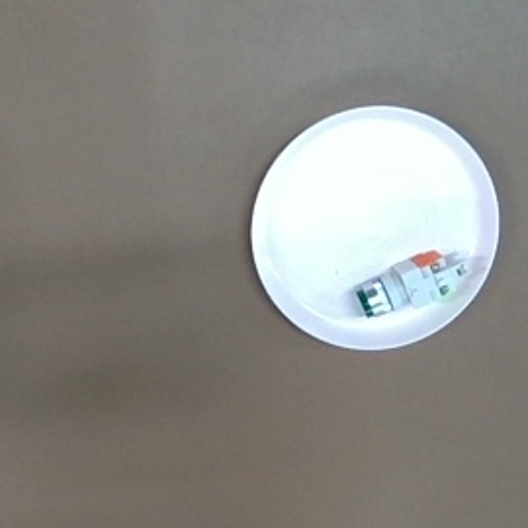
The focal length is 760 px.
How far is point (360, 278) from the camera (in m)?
0.59
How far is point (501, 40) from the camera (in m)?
0.55
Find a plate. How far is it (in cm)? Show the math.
Location: (378, 186)
Opposite edges: (251, 227), (497, 227)
Size in pixels = 497 - 251 = 246 px
True size ≈ 18.6 cm
Distance from the camera = focal length · true size / size in pixels = 760 · 18.6 / 246 = 57.5 cm
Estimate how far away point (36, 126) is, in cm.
58.7
